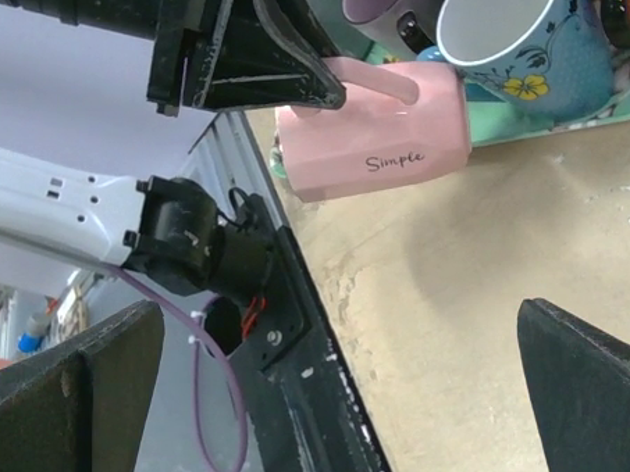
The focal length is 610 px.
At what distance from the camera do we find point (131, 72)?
74.2 centimetres

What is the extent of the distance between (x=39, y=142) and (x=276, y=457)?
1.644ft

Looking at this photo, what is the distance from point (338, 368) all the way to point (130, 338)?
37.4 cm

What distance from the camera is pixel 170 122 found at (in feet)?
2.622

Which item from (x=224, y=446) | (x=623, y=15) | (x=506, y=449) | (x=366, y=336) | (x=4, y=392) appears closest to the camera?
(x=4, y=392)

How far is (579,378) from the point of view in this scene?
10.8 centimetres

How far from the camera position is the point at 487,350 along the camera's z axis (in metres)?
0.392

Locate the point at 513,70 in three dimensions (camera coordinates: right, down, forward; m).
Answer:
(0.111, -0.093, 0.333)

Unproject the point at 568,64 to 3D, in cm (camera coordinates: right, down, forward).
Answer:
(14.3, -9.7, 33.5)

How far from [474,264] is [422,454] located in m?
0.136

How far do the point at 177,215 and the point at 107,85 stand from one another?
12.41 inches

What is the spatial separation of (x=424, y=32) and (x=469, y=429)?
0.943 feet

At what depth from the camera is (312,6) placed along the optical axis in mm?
555

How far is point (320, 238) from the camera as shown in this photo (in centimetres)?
56.7

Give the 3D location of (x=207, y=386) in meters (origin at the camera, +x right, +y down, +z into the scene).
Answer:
(-0.106, 0.151, 0.608)

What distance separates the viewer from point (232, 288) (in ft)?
1.874

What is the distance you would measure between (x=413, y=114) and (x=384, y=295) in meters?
0.176

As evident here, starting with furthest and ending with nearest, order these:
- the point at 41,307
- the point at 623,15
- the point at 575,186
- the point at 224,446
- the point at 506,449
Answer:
the point at 41,307 > the point at 224,446 > the point at 575,186 > the point at 506,449 > the point at 623,15

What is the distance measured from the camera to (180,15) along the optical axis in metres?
0.243

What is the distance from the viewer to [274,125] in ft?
2.312

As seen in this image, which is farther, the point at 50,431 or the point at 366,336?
the point at 366,336

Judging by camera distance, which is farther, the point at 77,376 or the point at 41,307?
the point at 41,307

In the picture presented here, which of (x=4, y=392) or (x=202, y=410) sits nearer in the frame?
(x=4, y=392)
